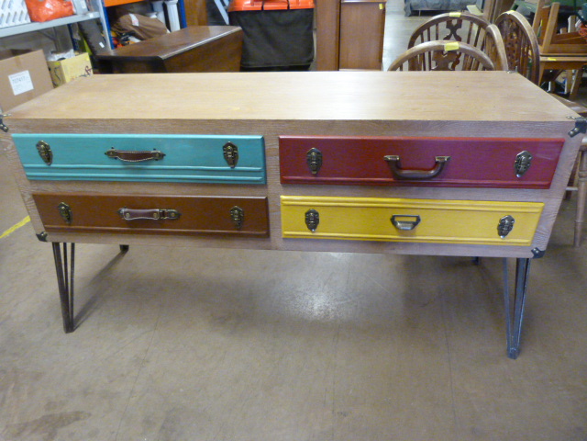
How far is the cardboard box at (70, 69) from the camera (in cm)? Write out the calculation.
Edge pixels: (49, 74), (90, 61)
Actual size ≈ 30.5 cm
Apparent size = √((90 − 49)² + (74 − 61)²) = 43 px
Focal length ≈ 430 px
Depth = focal length × actual size / apparent size = 430 × 30.5 / 43 = 305.0 cm
